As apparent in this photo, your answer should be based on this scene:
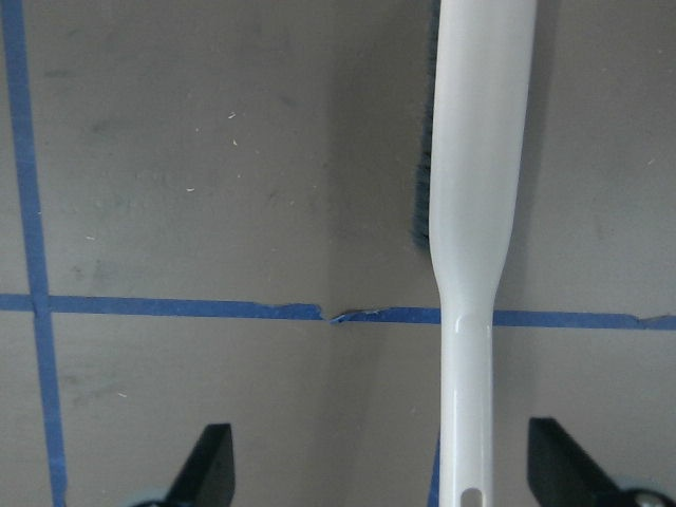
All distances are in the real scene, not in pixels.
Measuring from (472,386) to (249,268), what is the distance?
0.131 m

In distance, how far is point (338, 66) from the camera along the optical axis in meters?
0.245

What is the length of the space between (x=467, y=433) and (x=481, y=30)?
0.177 m

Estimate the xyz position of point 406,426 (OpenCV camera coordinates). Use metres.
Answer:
(0.042, 0.107, 0.307)

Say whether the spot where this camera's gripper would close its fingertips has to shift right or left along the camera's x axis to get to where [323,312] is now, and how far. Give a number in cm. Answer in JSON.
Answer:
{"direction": "left", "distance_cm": 2.1}

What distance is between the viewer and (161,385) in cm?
28.9

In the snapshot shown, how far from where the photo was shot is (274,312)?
28.0 centimetres

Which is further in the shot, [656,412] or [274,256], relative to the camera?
[656,412]

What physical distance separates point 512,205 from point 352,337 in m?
0.121

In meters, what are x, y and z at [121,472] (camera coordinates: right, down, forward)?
(-0.135, 0.135, 0.304)

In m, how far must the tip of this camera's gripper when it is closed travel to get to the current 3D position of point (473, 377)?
0.085

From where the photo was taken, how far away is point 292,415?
0.300m

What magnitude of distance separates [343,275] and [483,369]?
0.296 ft

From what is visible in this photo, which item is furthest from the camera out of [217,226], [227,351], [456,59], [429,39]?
[227,351]

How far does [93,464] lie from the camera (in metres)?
0.300

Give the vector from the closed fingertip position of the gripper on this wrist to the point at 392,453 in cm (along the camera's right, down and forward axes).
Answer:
(2.2, 6.9, 15.2)

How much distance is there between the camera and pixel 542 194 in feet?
0.883

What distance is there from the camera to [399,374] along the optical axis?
0.297 m

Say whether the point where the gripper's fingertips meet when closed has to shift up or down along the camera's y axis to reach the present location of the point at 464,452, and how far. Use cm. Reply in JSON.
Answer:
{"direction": "down", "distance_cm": 3.4}

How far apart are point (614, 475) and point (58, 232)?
0.377 m

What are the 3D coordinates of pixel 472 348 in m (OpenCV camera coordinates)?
(0.062, 0.043, 0.229)

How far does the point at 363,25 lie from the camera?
24.1cm

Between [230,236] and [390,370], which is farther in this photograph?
[390,370]

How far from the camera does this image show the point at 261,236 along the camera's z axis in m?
0.267

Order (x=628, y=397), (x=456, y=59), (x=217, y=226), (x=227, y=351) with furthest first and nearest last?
1. (x=628, y=397)
2. (x=227, y=351)
3. (x=217, y=226)
4. (x=456, y=59)

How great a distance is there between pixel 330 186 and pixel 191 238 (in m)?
0.080

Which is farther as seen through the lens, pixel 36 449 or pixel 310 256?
pixel 36 449
